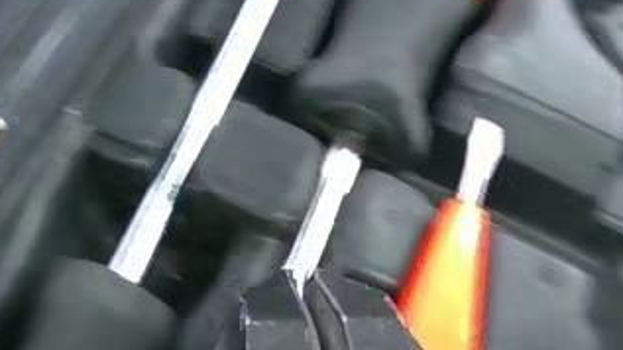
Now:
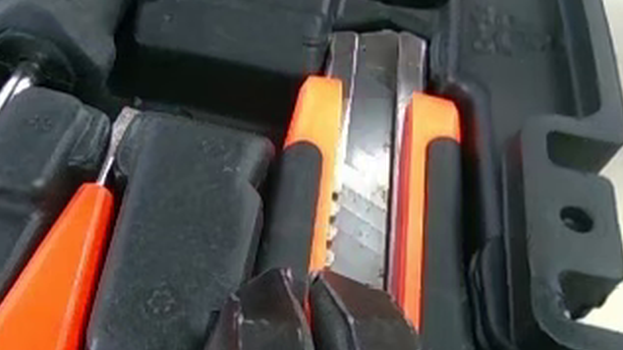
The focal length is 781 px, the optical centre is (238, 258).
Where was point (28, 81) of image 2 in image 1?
[357, 156]
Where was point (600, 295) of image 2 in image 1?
out of view
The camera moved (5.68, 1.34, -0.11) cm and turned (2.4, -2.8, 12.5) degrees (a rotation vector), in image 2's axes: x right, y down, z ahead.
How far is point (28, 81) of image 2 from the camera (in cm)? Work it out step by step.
Same point in image 1: (357, 156)
Lens distortion: small
Without the rotation = (357, 156) rotated by (-2.4, 2.8, -12.5) degrees = (374, 161)
Shift in x = 374 − 28 = 346 px
Pixels from centre = 374 − 238 = 136 px
Depth = (focal length × move right − pixels from centre × move ahead) ÷ shift = (781 × 5.68 − 136 × (-0.11)) ÷ 346 = (4436.08 − (-14.96)) ÷ 346 = 4451.04 ÷ 346 = 12.9 cm
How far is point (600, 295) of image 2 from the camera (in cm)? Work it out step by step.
Same point in image 1: out of view, so can't triangulate
Depth ≈ 10.5 cm
